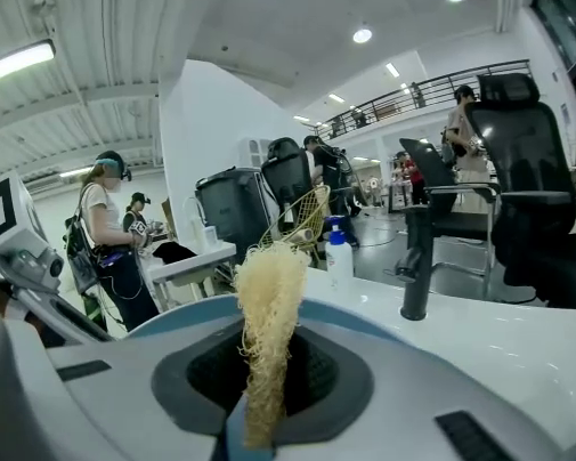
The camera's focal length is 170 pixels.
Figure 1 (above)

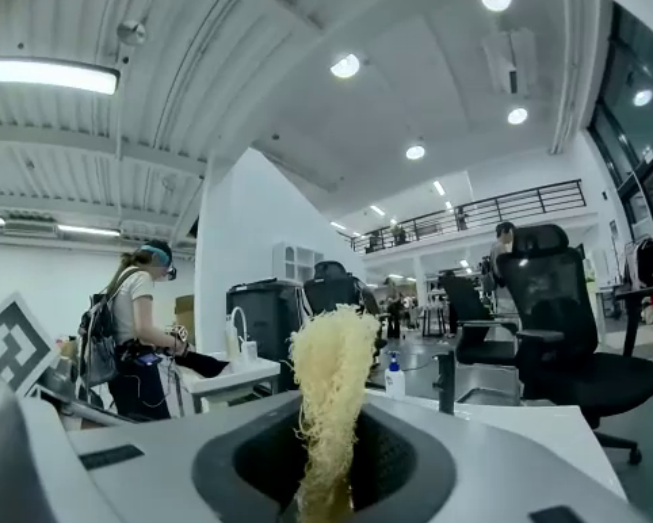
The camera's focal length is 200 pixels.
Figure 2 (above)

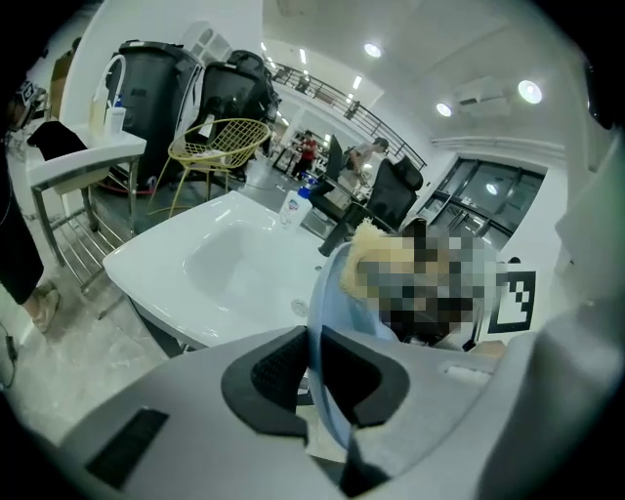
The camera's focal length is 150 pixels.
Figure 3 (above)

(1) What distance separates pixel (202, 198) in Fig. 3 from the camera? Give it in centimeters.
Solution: 113 cm.
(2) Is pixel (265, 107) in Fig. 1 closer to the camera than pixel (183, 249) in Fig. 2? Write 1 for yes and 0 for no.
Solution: 1
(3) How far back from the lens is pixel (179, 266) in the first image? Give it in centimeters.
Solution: 74 cm.
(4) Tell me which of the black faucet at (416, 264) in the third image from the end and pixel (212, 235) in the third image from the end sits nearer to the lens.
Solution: The black faucet at (416, 264) in the third image from the end.
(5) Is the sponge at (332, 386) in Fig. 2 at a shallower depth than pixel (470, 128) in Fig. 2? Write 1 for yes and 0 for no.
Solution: 1
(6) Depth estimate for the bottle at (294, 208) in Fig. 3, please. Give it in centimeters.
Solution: 37 cm.
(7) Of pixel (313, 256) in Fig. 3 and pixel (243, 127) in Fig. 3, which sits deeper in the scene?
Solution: Pixel (243, 127) in Fig. 3.
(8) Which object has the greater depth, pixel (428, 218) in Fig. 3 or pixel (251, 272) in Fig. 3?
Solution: Pixel (428, 218) in Fig. 3.
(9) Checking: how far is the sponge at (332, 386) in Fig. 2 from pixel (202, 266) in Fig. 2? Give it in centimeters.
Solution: 192 cm.
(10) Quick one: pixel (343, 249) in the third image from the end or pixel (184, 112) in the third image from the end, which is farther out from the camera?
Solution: Pixel (184, 112) in the third image from the end.
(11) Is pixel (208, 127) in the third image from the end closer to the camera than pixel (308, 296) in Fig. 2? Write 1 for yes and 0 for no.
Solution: 0
